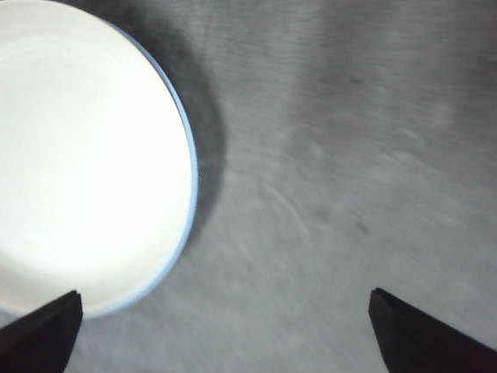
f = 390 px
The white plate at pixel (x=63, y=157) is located 7 inches from the end effector's fingertips.
